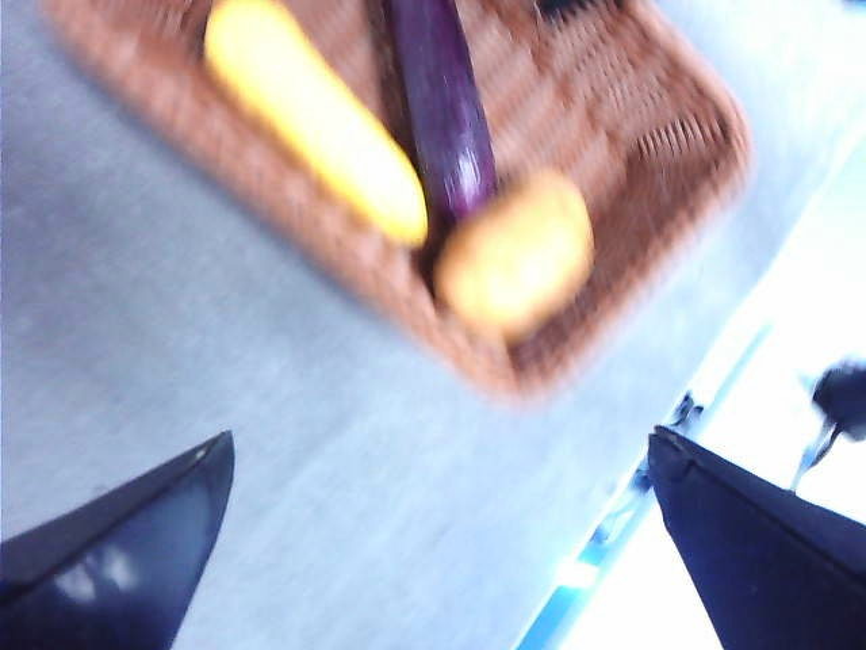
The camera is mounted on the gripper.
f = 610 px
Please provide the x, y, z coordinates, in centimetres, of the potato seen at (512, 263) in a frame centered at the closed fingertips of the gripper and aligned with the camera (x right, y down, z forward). (3.5, -5.9, 17.8)
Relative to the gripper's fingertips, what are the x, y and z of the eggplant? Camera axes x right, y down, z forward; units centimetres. (0.2, -13.8, 19.1)
